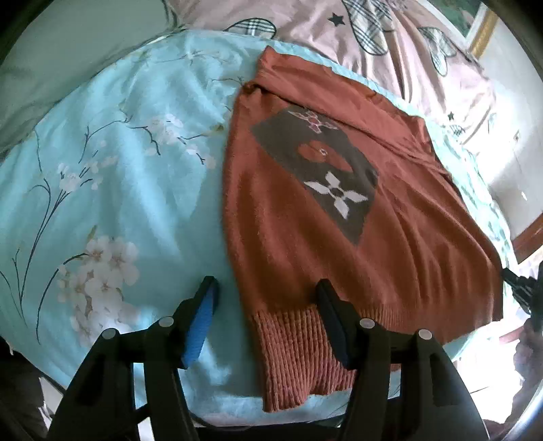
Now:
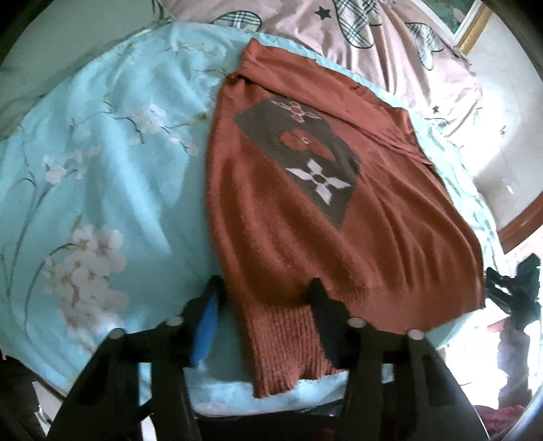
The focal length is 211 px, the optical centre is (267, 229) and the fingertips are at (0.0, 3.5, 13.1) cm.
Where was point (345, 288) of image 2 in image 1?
[360, 306]
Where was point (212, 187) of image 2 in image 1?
[229, 201]
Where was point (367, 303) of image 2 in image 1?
[382, 320]
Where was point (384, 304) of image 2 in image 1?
[398, 321]
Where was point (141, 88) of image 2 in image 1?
[157, 96]
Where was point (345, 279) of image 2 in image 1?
[360, 296]
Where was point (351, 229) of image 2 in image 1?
[367, 244]
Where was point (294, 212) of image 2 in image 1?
[312, 228]
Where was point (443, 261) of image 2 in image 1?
[458, 273]
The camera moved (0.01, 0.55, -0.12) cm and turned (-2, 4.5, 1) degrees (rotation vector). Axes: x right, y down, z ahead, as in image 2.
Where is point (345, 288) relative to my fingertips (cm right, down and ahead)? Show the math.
Same point in image 1: (360, 306)
Lens distortion: too large to triangulate
Depth ≈ 14.8 cm
Right of the camera ≈ 5.9 cm
Down from the camera ≈ 4.5 cm
From the fingertips = (right, down, depth) − fingertips = (5.9, 4.5, 14.8) − (0.0, 3.5, 13.1) = (5.9, 1.0, 1.7) cm
Between the fingers? no
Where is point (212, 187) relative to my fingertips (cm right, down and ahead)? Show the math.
Same point in image 1: (229, 201)
Lens distortion: small
Corrected for the turn = (229, 201) rotated by (2, -4.5, -1) degrees = (211, 194)
Shift in y = 194 − 187 = 7 px, too small to triangulate
Depth ≈ 14.7 cm
Right of the camera = (x − centre x) × depth ÷ focal length = (212 − 267) × 14.7 ÷ 211 = -3.8 cm
Down from the camera = (y − centre y) × depth ÷ focal length = (187 − 229) × 14.7 ÷ 211 = -2.9 cm
From the fingertips = (right, down, depth) − fingertips = (-3.8, -2.9, 14.7) − (0.0, 3.5, 13.1) = (-3.8, -6.4, 1.6) cm
Between the fingers? no
